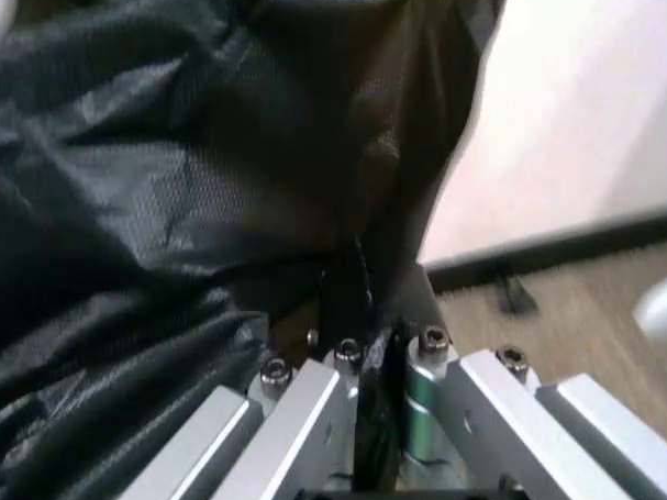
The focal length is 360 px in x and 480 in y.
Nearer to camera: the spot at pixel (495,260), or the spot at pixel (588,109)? spot at pixel (588,109)
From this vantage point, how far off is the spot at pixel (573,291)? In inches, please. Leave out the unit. 20.9
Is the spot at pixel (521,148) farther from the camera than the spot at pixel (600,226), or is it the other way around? spot at pixel (600,226)
